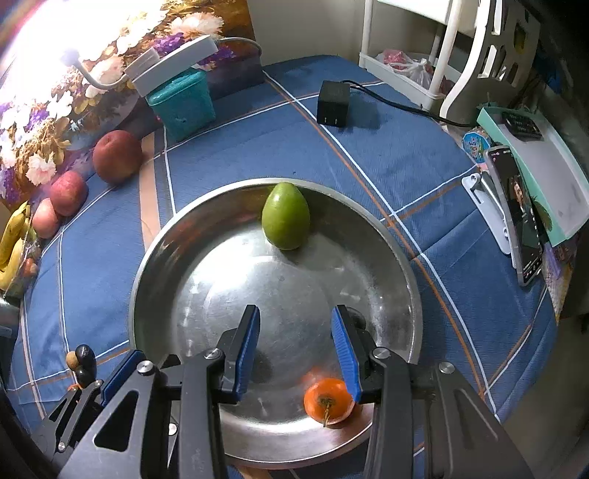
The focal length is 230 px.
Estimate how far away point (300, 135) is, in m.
0.247
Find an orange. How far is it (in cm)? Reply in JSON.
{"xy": [328, 401], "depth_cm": 12.6}
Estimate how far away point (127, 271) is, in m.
0.197
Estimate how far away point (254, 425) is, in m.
0.144
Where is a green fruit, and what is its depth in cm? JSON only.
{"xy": [285, 217], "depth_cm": 15.9}
